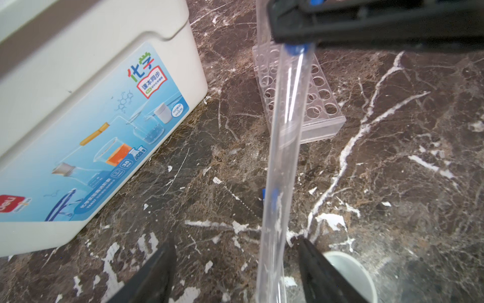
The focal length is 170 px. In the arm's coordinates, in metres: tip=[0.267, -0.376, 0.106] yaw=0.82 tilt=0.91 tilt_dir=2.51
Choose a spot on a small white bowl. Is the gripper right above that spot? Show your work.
Small white bowl: pixel (345, 263)
Spot straight below the gripper: (248, 243)
Error right in the picture ≈ 0.083 m
Error up in the picture ≈ -0.014 m
Picture right, in the arm's axes = (cos(yaw), sin(yaw)) = (cos(0.82), sin(0.82)) = (0.682, 0.731)
Picture up, in the arm's axes = (-sin(yaw), cos(yaw)) = (-0.731, 0.682)
Move = error right × picture right + error up × picture up = 0.083 × (0.682, 0.731) + (-0.014) × (-0.731, 0.682) = (0.067, 0.051) m
New position = tip + move = (0.267, -0.376) + (0.067, 0.051) = (0.334, -0.325) m
Length of the move = √(0.067² + 0.051²) = 0.084 m
Lined up (within 0.02 m)? 0.084 ≥ 0.02, so no
